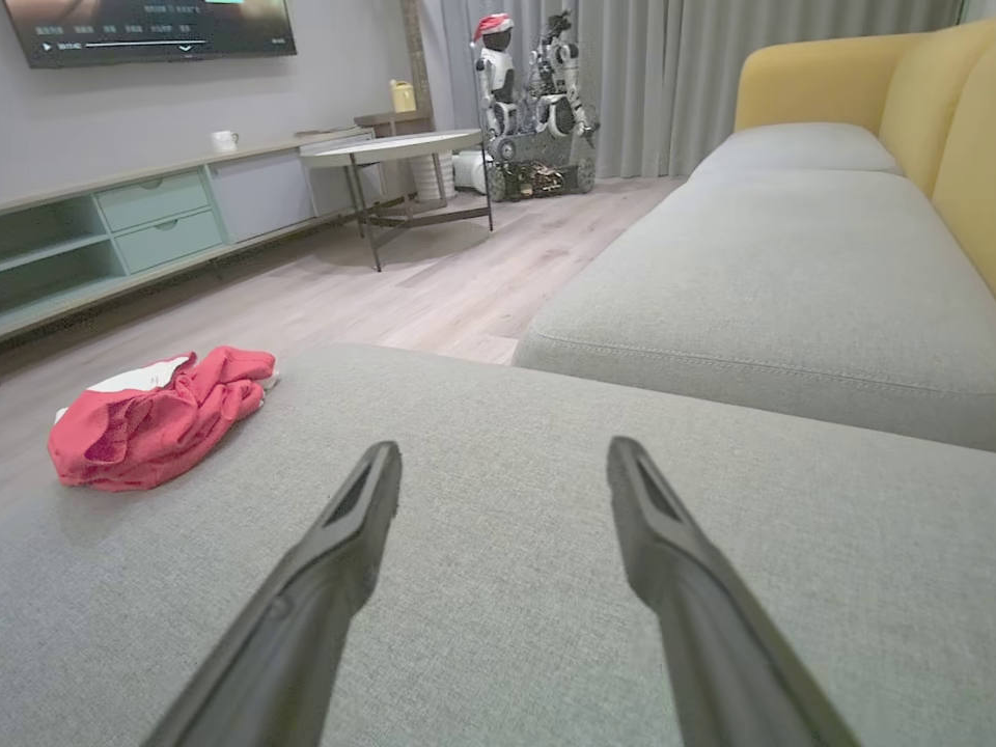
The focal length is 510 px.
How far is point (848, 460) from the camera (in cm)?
32.7
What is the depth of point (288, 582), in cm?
7.2
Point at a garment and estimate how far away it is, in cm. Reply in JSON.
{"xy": [142, 420], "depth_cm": 38.8}
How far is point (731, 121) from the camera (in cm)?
312.6
